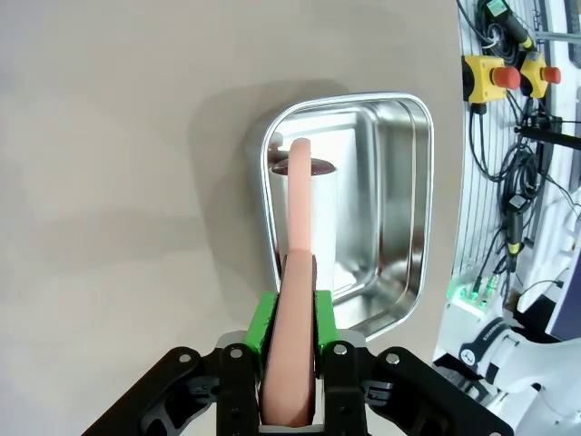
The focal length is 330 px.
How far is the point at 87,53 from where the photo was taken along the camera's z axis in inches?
5.95

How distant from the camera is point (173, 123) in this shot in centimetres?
19.0

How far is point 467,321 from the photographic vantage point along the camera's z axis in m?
0.582

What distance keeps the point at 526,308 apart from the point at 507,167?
55.5 cm

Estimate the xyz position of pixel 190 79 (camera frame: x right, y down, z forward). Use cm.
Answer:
(-6.2, -8.9, 18.5)

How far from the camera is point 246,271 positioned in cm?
24.7

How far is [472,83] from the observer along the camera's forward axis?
446mm

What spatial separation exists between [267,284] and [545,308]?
1100mm

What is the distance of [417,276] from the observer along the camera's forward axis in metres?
0.257

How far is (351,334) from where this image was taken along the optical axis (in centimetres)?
11.9

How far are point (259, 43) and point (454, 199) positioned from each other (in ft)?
0.850

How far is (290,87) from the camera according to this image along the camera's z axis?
214 mm

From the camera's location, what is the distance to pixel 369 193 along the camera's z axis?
26.9cm

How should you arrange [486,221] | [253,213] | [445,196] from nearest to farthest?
[253,213] → [445,196] → [486,221]

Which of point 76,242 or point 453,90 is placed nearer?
point 76,242

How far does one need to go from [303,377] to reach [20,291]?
20.7cm

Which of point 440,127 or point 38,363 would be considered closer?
point 38,363

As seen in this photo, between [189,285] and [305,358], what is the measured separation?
147mm

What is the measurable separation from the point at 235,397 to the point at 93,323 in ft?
0.587

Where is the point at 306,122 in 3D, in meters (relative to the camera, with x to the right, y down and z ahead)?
(0.012, -0.071, 0.225)

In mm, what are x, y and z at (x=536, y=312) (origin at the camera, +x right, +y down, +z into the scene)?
(830, 302, 858)

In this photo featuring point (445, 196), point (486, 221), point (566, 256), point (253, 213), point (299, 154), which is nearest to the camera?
point (299, 154)

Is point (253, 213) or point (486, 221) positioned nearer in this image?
point (253, 213)
